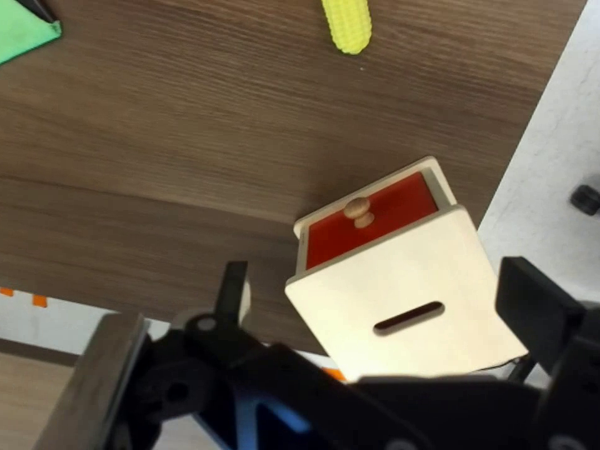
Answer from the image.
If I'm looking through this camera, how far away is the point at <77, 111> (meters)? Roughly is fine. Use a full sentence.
Relative to the camera, the point at <77, 111> sits at a depth of 0.44 m.
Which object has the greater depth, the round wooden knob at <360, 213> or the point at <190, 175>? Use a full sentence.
Comparing how far the round wooden knob at <360, 213> and the point at <190, 175> are from the camera, the farther is the point at <190, 175>.
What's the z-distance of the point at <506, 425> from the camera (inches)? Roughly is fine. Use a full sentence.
The point at <506, 425> appears at a camera distance of 3 in.
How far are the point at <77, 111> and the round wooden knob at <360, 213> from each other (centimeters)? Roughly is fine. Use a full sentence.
Going straight from the point at <77, 111> to the round wooden knob at <360, 213> covers 29 cm.
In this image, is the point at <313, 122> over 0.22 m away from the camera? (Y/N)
Y.
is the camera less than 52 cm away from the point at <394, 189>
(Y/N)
Y.
